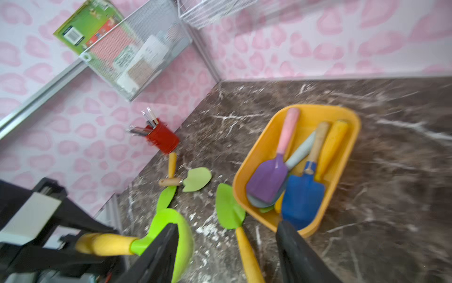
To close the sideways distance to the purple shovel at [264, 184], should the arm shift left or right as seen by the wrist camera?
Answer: right
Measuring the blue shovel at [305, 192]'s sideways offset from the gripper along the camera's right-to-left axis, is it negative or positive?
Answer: negative
